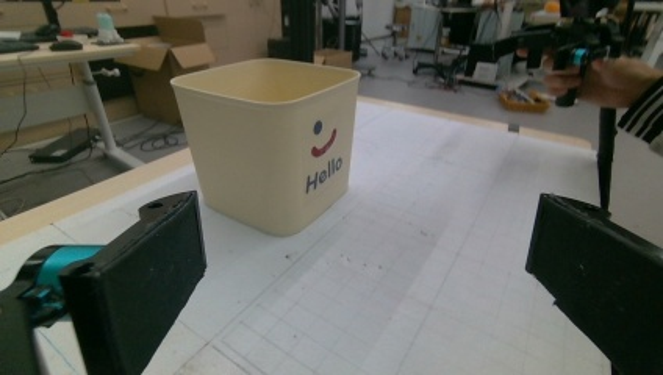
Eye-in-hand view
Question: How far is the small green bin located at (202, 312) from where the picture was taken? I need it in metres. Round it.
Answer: I don't see the small green bin anywhere in the frame.

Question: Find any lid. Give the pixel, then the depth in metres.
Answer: I can't see the lid here.

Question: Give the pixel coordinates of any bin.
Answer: (266, 141)

